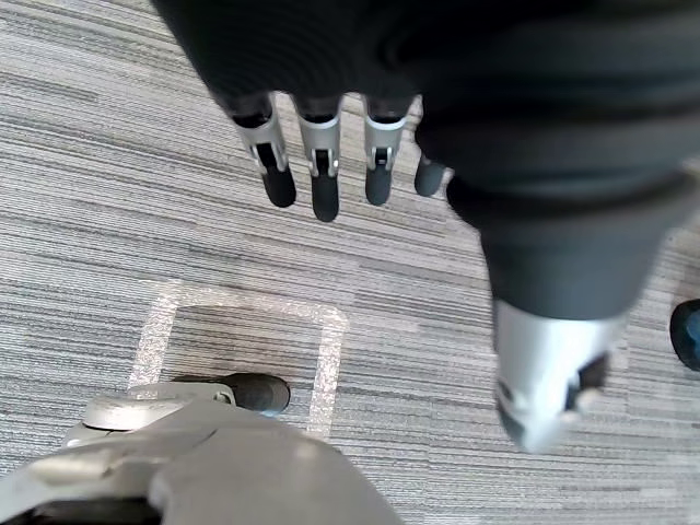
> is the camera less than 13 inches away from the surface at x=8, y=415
nope
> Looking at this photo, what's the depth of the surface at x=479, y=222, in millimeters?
~69 millimeters
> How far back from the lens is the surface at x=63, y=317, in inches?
~19 inches
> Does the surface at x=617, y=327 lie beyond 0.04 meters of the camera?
yep
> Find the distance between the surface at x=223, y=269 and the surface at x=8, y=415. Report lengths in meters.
~0.35 meters
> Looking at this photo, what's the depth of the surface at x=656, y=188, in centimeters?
~6 centimeters
